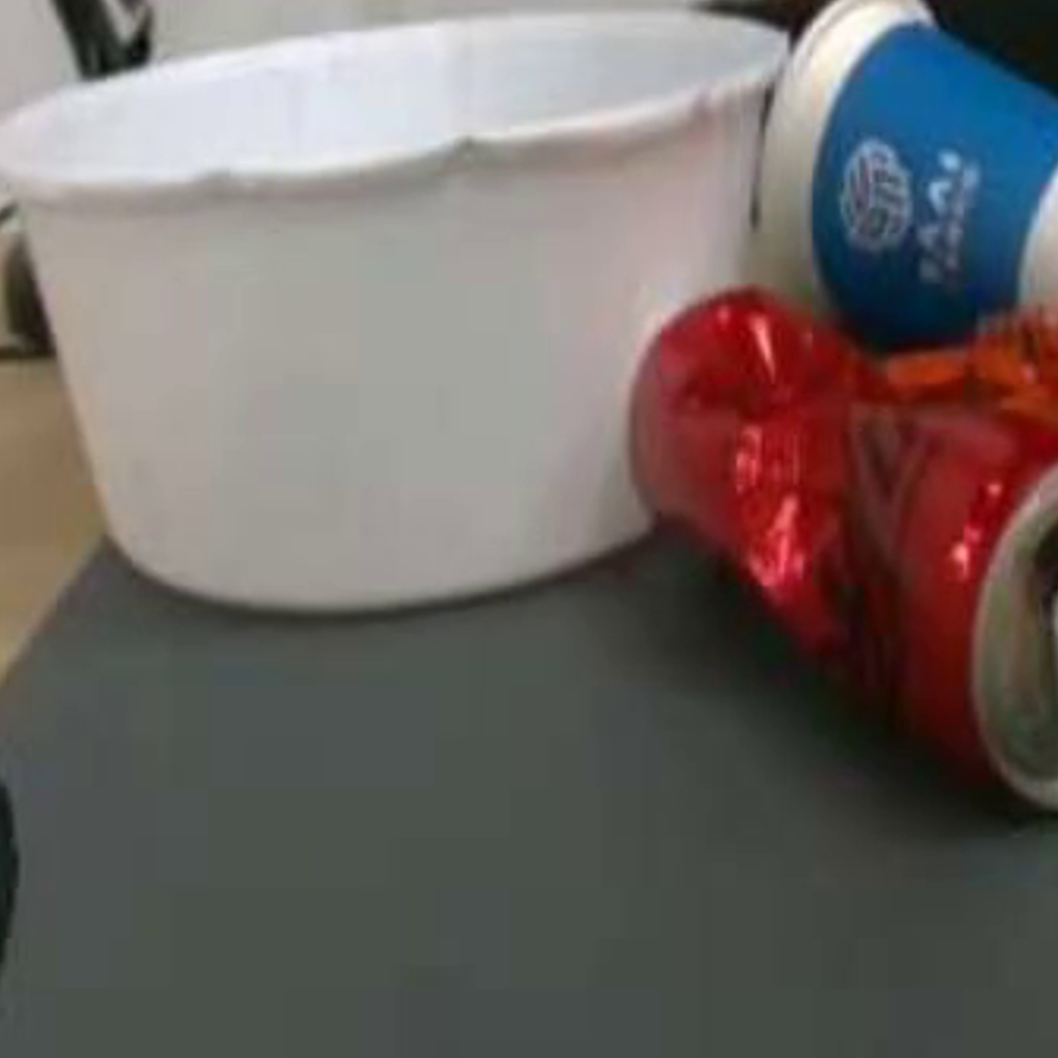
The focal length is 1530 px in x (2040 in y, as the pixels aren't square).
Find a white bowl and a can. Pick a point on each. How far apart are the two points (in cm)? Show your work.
White bowl: pixel (357, 275), depth: about 34.7 cm
Can: pixel (999, 574), depth: about 26.9 cm
Gap across the image: about 13.2 cm
Depth gap = 34.7 - 26.9 = 7.8 cm
Total distance = sqrt(gap across the image^2 + depth gap^2) = sqrt(13.2^2 + 7.8^2) = 15.3 cm
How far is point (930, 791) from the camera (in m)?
0.295
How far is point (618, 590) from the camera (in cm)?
38.8
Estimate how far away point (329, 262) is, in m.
0.346
